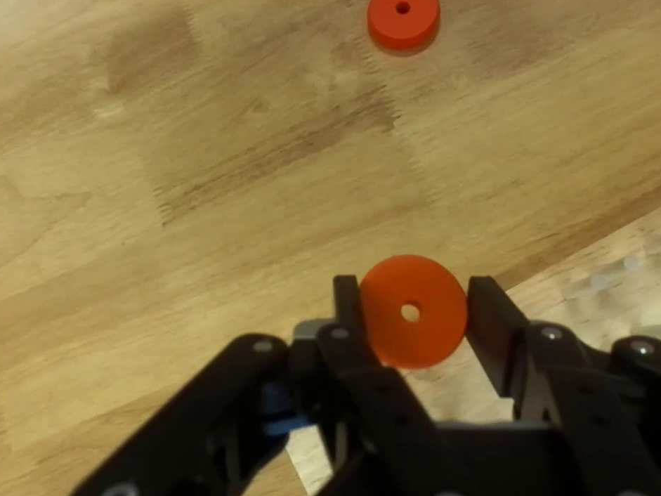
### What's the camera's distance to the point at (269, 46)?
28.5 cm

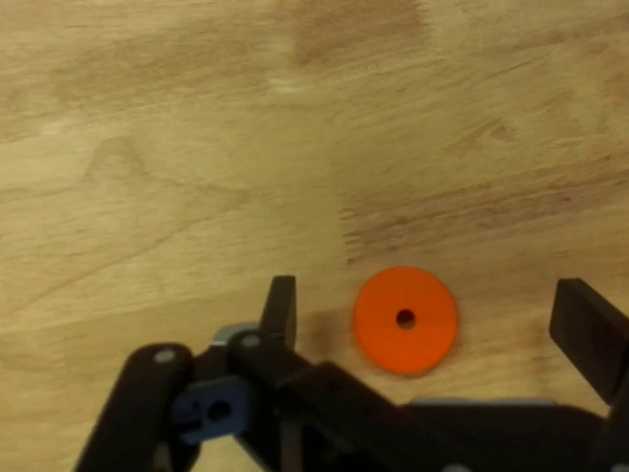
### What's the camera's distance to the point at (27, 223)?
19.0 cm

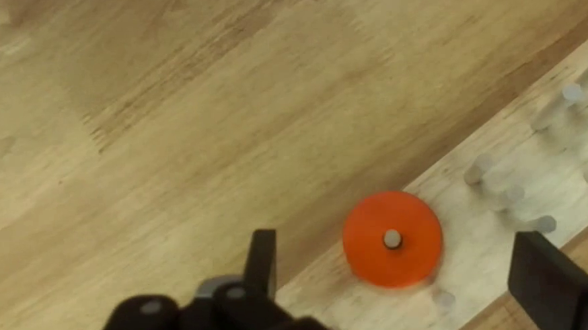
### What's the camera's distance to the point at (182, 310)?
11.8 cm

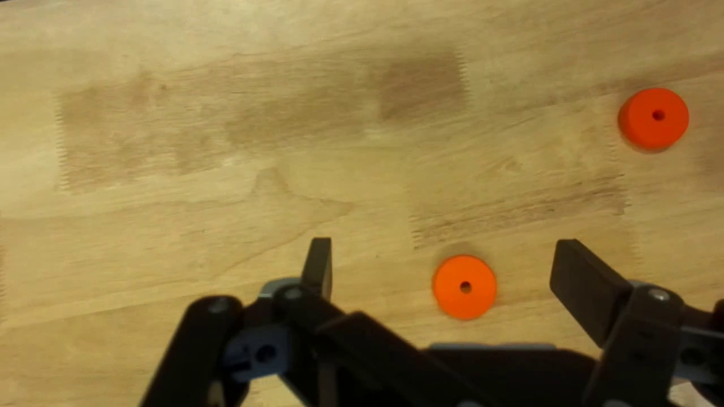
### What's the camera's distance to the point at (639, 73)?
26.4 cm

